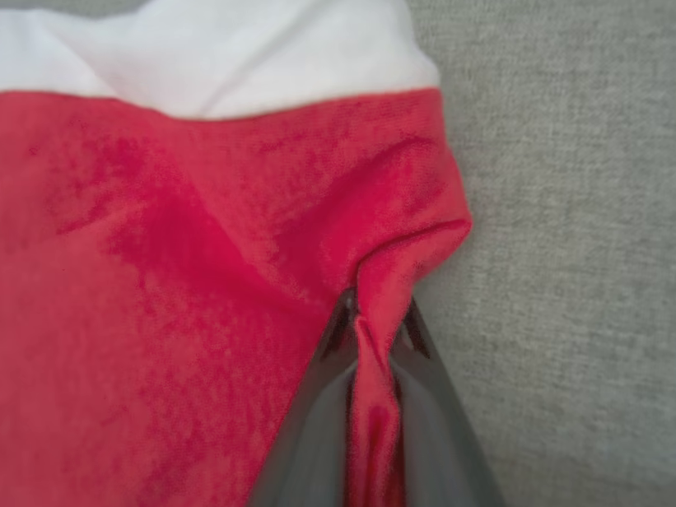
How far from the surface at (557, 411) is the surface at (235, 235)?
0.089 m.
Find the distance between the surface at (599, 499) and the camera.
0.077 m.
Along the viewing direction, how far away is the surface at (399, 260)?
0.091 m.
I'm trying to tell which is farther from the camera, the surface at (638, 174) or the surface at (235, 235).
The surface at (235, 235).
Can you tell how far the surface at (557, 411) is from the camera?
0.083 m.
